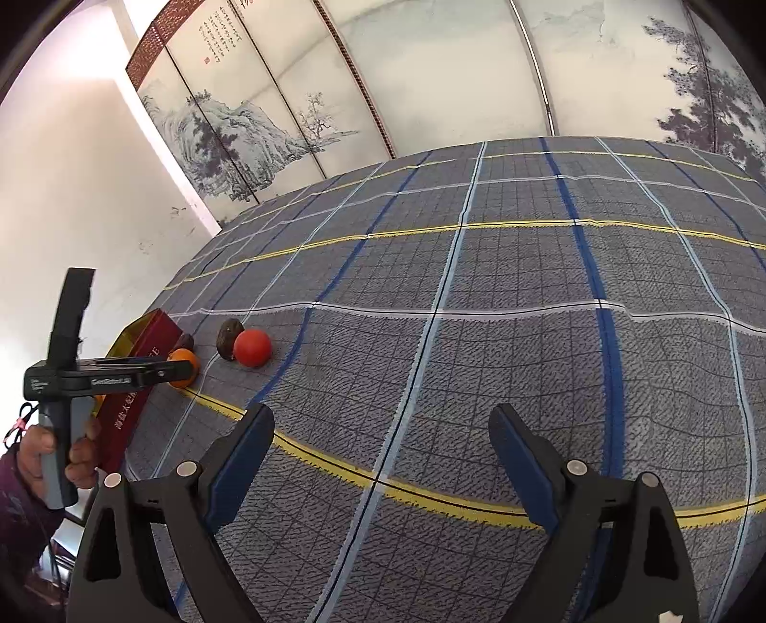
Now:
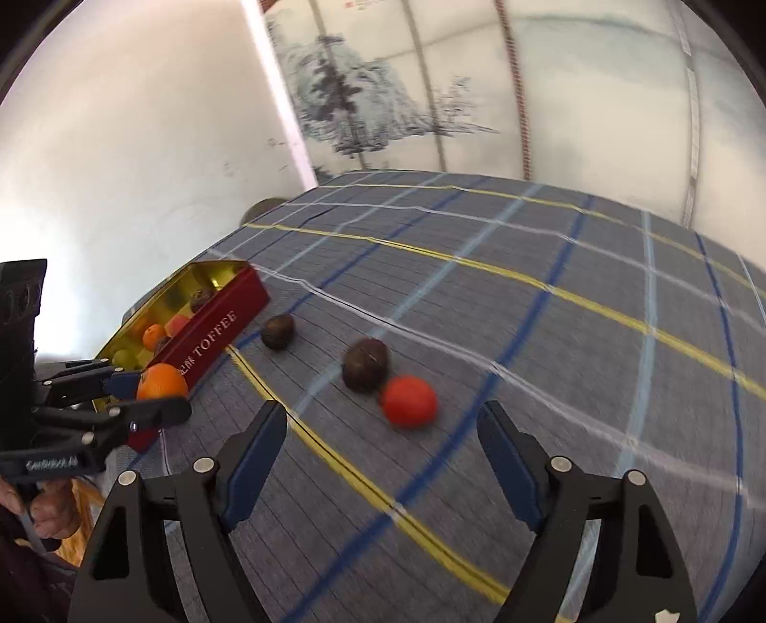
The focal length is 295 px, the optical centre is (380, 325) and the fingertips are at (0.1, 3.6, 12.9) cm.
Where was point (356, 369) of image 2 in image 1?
[222, 342]
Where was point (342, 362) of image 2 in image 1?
[216, 344]
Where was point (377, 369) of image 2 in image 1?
[234, 337]
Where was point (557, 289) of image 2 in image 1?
[374, 233]
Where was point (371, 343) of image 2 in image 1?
[229, 321]
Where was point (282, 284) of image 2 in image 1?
[189, 318]
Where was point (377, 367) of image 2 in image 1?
[234, 335]
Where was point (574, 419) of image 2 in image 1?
[378, 315]
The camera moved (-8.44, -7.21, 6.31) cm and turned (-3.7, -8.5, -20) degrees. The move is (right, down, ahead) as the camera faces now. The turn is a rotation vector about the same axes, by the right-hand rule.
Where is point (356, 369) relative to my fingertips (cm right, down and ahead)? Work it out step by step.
In image 1: (222, 342)
Lens distortion: large, but it has little effect on this depth
Without the rotation = (222, 342) rotated by (3.7, 8.5, 20) degrees = (280, 278)
Parallax in y = 278 - 369 = -91 px
Pixels from centre = 278 - 325 = -47 px
Depth = (focal length * move down - pixels from centre * move ahead) / parallax = (295 * (-7.21) - (-47) * 6.31) / (-91) = (-2126.95 - (-296.57)) / (-91) = -1830.38 / (-91) = 20.1 cm
Right of the camera = (x - centre x) * depth / focal length = (356 - 380) * 20.1 / 295 = -1.6 cm
Down from the camera = (y - centre y) * depth / focal length = (369 - 325) * 20.1 / 295 = 3.0 cm
From the fingertips = (right, down, depth) - fingertips = (-1.6, 3.0, 20.1) - (0.1, 3.6, 12.9) = (-1.7, -0.6, 7.2) cm
Between the fingers? no
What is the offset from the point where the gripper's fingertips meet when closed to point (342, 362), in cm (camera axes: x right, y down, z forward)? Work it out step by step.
In image 1: (216, 344)
Lens distortion: too large to triangulate
Depth: about 20.5 cm
Right of the camera = (x - centre x) * depth / focal length = (342 - 380) * 20.5 / 295 = -2.6 cm
Down from the camera = (y - centre y) * depth / focal length = (362 - 325) * 20.5 / 295 = 2.6 cm
From the fingertips = (right, down, depth) - fingertips = (-2.6, 2.6, 20.5) - (0.1, 3.6, 12.9) = (-2.7, -1.0, 7.6) cm
Between the fingers? no
